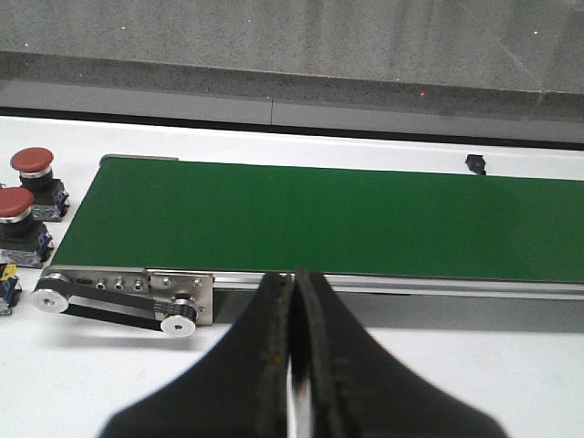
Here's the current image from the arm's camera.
Query: Say how far the surface at [526, 309] is from the surface at [343, 418].
(A) 21.6 cm (B) 44.9 cm
Result: (B) 44.9 cm
Query: From this vantage point, how far off is the surface at [487, 99]?
(A) 62.1 cm (B) 128.2 cm (C) 30.1 cm
Result: (A) 62.1 cm
Query: How far from the camera would you say the surface at [343, 418] is?
(A) 57.0 cm (B) 13.1 cm (C) 6.2 cm (D) 27.3 cm
Result: (C) 6.2 cm
Query: which is nearer, the surface at [318, 360] or the surface at [119, 276]
(A) the surface at [119, 276] (B) the surface at [318, 360]
Result: (B) the surface at [318, 360]
Query: What depth would a depth sensor at the camera report for the surface at [312, 105]?
(A) 29.8 cm (B) 62.9 cm (C) 43.3 cm (D) 91.3 cm
Result: (B) 62.9 cm
Query: From this vantage point, how far off is the surface at [526, 309]?
(A) 30.1 cm (B) 44.4 cm
Result: (B) 44.4 cm
Query: distance camera the surface at [259, 209]
(A) 19.9 cm (B) 42.2 cm (C) 89.4 cm
Result: (B) 42.2 cm
